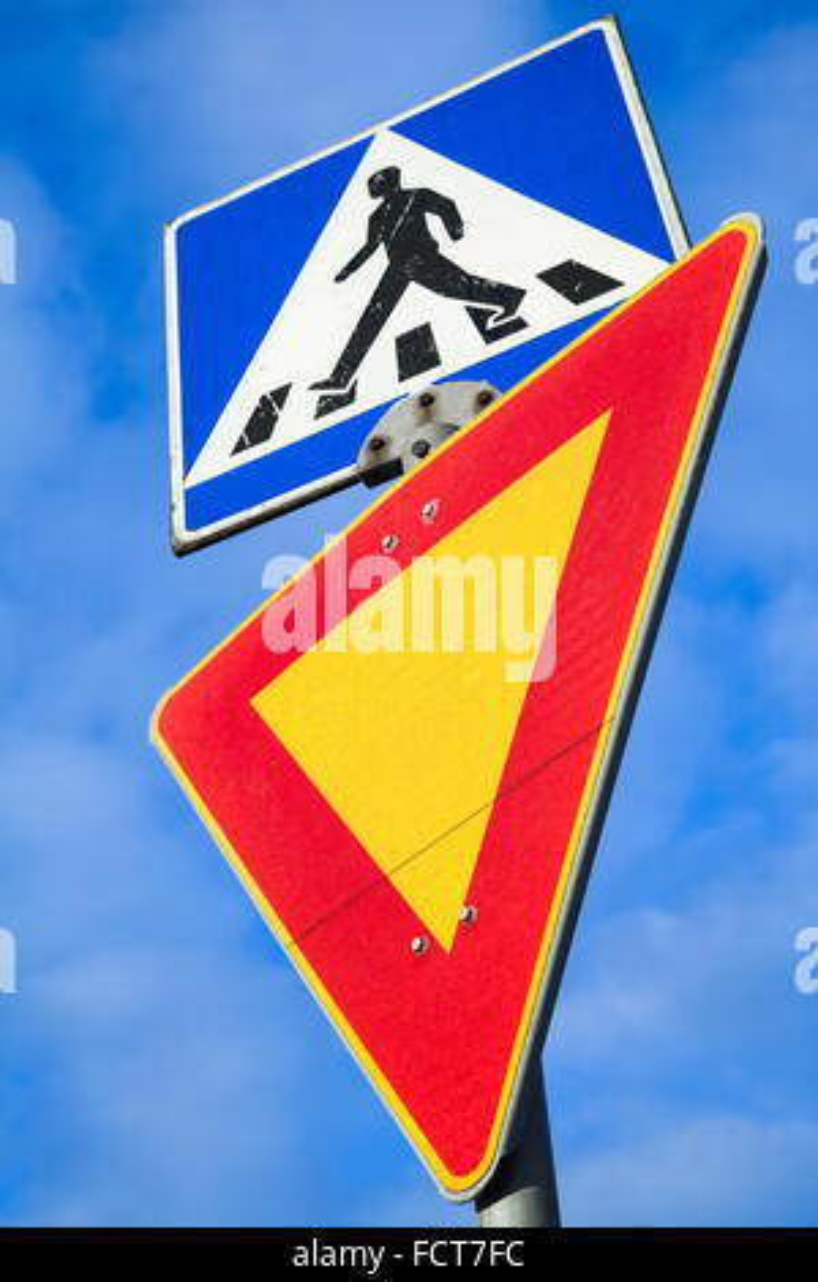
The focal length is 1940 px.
the blue road sign @ x=402, y=276 z-depth: 7.1ft.
the blue road sign @ x=402, y=276 end-to-end length: 2.1ft.
